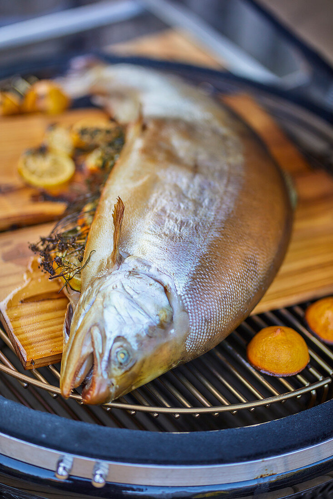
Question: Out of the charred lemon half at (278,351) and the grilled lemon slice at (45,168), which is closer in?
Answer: the charred lemon half

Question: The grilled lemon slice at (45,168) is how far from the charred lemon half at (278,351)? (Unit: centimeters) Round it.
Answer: ~36cm

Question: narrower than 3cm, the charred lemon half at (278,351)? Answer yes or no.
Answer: no

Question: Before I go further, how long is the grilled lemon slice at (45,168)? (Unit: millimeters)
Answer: ~66mm

